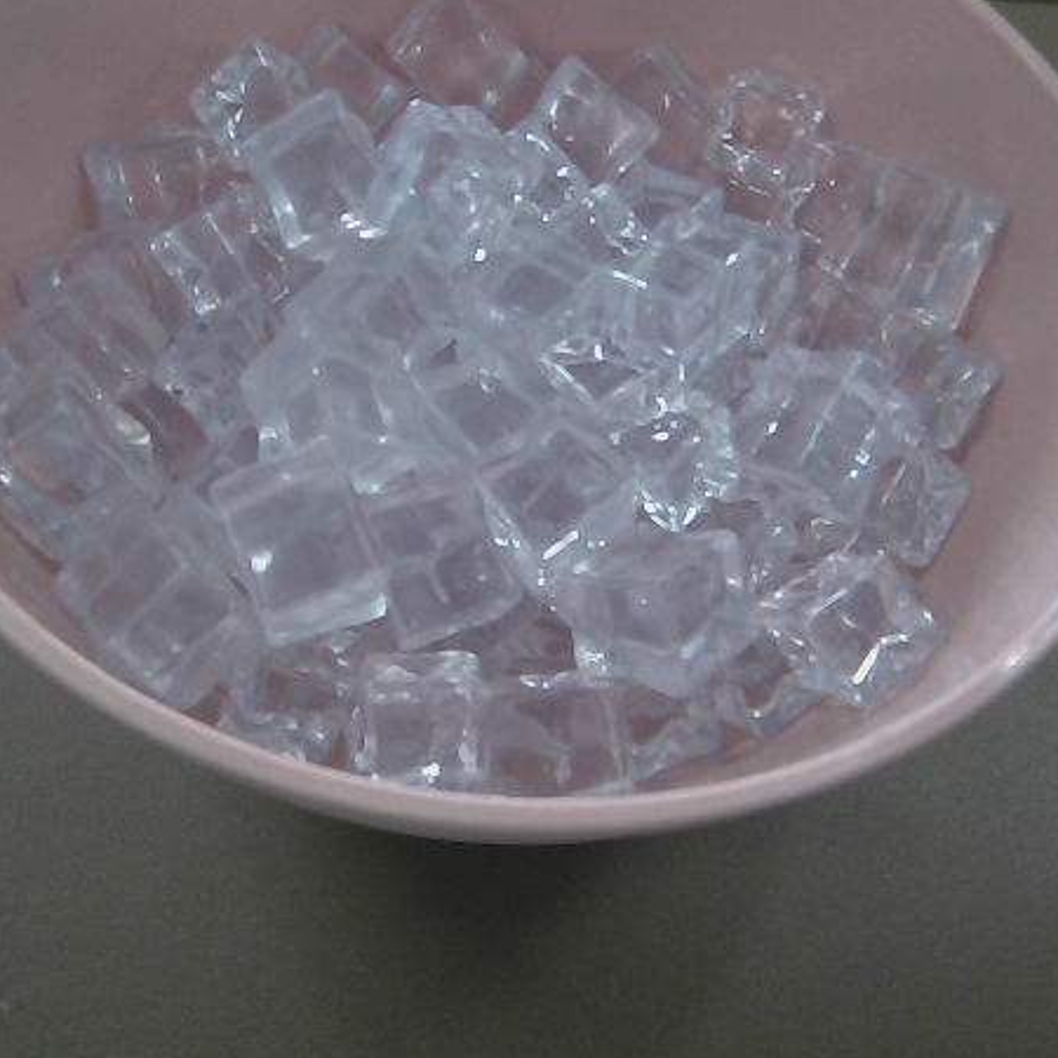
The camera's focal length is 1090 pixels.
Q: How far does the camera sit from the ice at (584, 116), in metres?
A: around 0.236 m
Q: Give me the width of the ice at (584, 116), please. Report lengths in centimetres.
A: around 2.5 cm
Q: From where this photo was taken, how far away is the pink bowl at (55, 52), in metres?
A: around 0.208 m
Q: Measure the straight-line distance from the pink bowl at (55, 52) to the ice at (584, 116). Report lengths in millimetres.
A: around 107 mm
